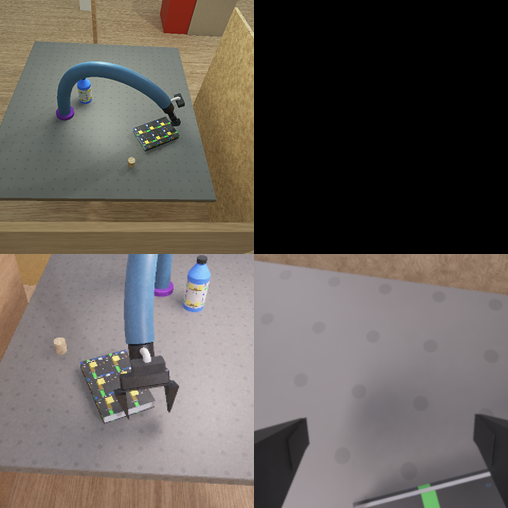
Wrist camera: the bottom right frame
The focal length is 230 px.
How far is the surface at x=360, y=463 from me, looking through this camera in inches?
5.9 inches.
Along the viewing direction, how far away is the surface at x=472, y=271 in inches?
20.2 inches.
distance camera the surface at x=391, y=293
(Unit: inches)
7.3 inches.
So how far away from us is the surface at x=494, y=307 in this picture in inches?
6.9 inches.
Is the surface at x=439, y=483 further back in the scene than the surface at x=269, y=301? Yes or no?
No.
